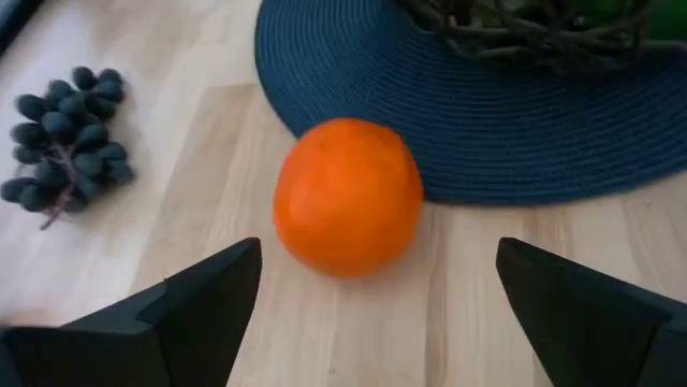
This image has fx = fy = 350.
(1) Tell me the width of the orange in the real world. Use mm.
Solution: 72
(2) How far back from the lens is the orange? Use mm.
Solution: 152
